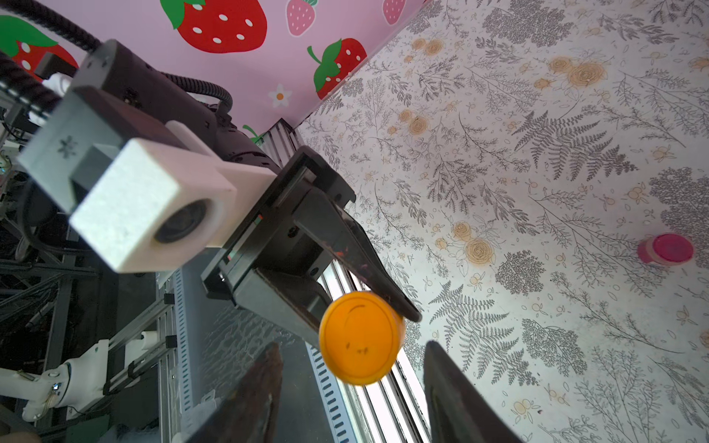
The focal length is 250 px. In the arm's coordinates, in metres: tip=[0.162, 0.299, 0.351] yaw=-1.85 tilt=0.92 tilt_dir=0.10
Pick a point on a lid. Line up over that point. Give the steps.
Lid: pixel (360, 337)
Going straight down, the gripper lands at: (355, 357)
Gap right in the image ≈ 0.002 m
Gap up in the image ≈ 0.007 m
Image right, in the arm's axes = (cos(yaw), sin(yaw)) = (cos(-1.85), sin(-1.85)) = (-0.276, -0.961)
Image up, in the arm's axes = (-sin(yaw), cos(yaw)) = (0.961, -0.276)
Move = gap right × image right + gap up × image up = 0.002 × (-0.276, -0.961) + 0.007 × (0.961, -0.276) = (0.006, -0.004) m
Goal = tip + move = (0.162, 0.299) + (0.006, -0.004) = (0.168, 0.295) m
Length of the move = √(0.006² + (-0.004)²) = 0.007 m
Lined up already (within 0.02 m)? 0.007 < 0.02, so yes
